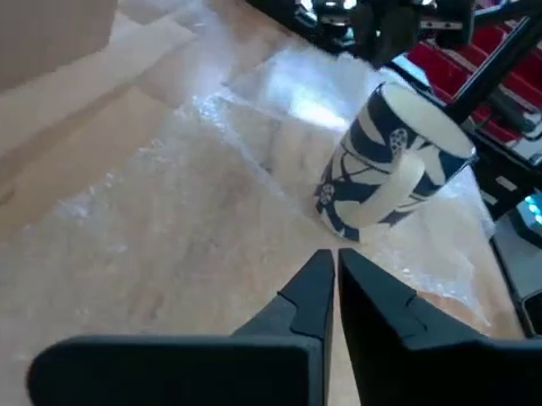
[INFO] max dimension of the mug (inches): 4.8
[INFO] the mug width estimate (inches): 2.9
